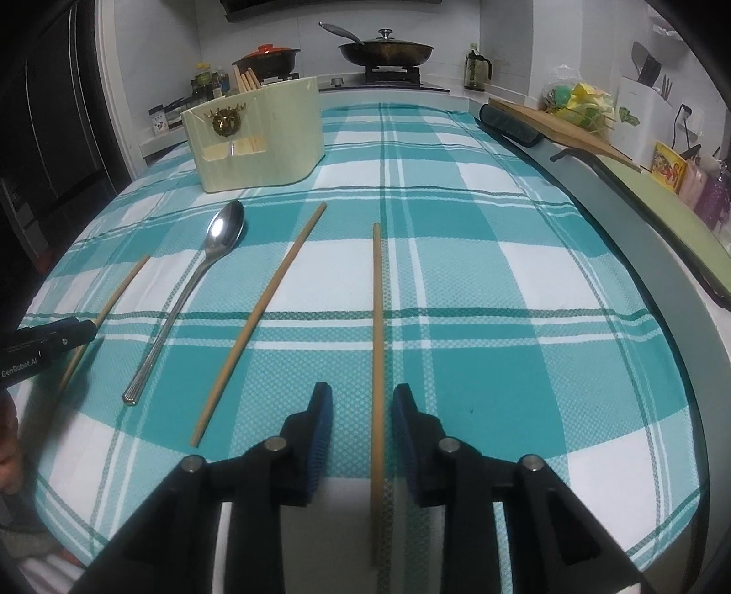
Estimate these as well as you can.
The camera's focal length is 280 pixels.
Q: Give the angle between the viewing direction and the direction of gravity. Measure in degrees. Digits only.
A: 42
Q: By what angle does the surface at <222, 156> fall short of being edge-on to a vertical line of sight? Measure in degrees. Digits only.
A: 1
